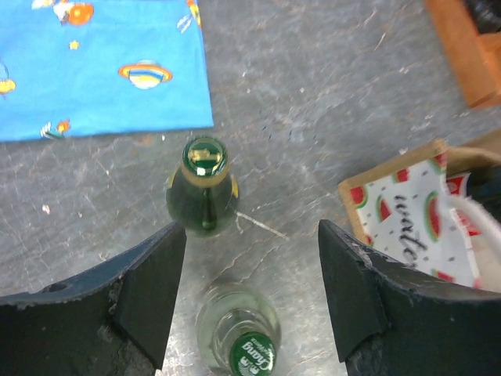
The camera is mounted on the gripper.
Question: I'm aiming for the gold-and-green cap at (204, 164): left or right from here?
Answer: left

Question: how far left or right do the fingers have to go to be in line with the blue cloth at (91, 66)
No need to be exact.
Answer: 7 inches left

Question: I need to know whether the green cap at (253, 354) is less than 5 inches from the hand's fingertips. Reply YES or NO.
Answer: YES

